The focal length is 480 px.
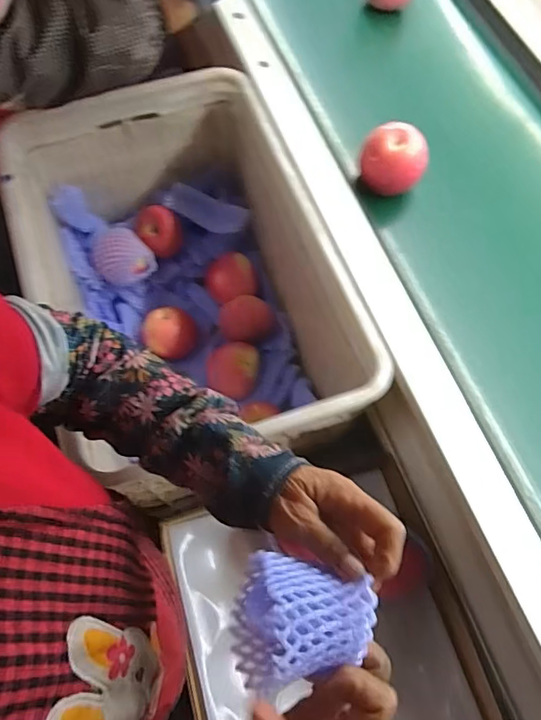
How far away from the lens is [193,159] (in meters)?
0.78

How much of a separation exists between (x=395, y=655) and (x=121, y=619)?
0.38 m

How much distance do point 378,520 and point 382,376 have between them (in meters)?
0.24

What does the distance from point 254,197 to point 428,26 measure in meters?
0.39

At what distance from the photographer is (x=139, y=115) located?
0.70 meters

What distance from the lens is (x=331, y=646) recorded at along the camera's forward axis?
250mm

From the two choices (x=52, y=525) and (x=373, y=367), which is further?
(x=373, y=367)

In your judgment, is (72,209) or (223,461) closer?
(223,461)

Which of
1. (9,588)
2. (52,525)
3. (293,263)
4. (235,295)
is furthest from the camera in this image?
(235,295)

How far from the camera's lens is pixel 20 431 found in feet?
0.98

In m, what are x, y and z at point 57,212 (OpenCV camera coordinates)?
(-0.335, -0.230, 0.753)

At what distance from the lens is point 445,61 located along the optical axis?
2.681ft

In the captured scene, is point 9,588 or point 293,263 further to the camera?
point 293,263

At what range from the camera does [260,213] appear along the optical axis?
77.3cm

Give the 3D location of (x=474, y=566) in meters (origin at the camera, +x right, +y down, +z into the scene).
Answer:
(0.251, 0.255, 0.575)

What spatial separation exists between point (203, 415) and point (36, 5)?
453mm

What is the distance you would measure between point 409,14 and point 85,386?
0.81 m

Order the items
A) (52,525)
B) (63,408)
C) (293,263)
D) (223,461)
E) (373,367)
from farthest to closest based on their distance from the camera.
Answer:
(293,263), (373,367), (63,408), (223,461), (52,525)

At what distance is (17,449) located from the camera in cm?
29.0

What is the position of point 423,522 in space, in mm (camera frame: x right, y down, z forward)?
(193, 206, 593)

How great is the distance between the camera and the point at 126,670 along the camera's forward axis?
28.5 cm

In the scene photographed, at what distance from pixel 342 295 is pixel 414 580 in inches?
14.07

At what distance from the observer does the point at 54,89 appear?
53.9 centimetres
